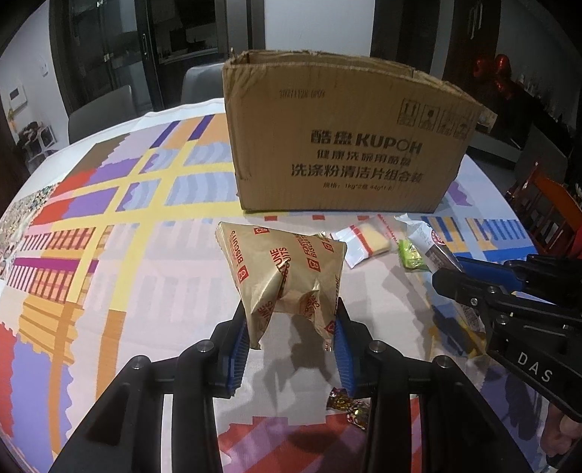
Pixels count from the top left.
The scene depth at the open KUPOH cardboard box @ 342,139 is 17.5 cm.
Of the pair the patterned tablecloth @ 105,233 and pixel 348,97, the one farther out is the patterned tablecloth @ 105,233.
Measured point to point, the open KUPOH cardboard box @ 342,139 and the patterned tablecloth @ 105,233 are 29.5 cm apart.
Of the red-gold candy @ 348,407 and pixel 298,143, the one sitting further away is pixel 298,143.
Seen from the camera, pixel 313,263 lies at a depth of 9.8 cm.
